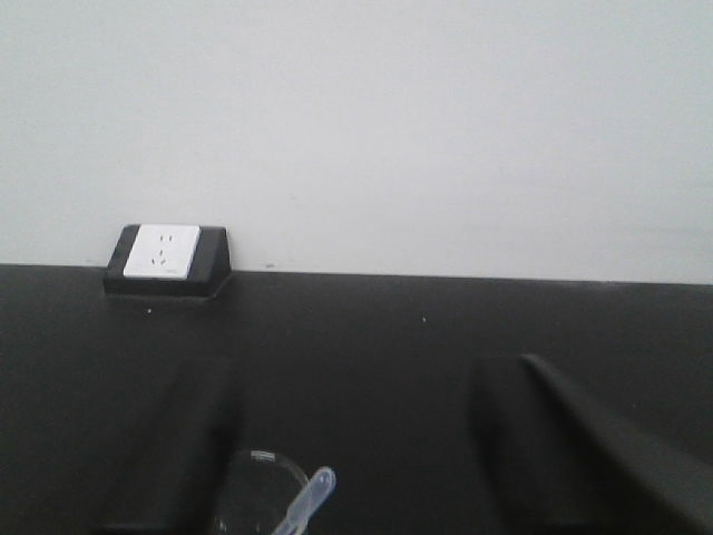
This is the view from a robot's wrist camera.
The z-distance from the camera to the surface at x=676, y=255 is seventy-two centimetres.
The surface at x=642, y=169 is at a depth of sixty-nine centimetres.
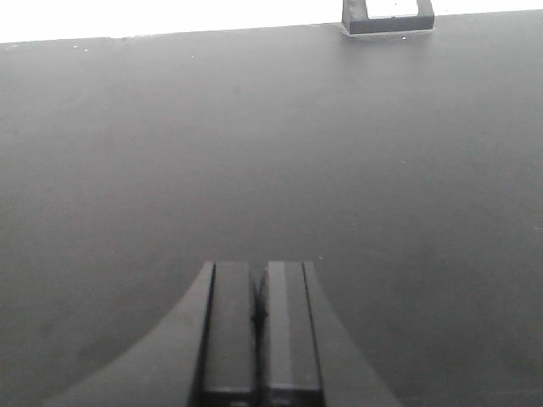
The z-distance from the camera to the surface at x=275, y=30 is eighty-one centimetres.
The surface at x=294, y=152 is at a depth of forty-three centimetres.
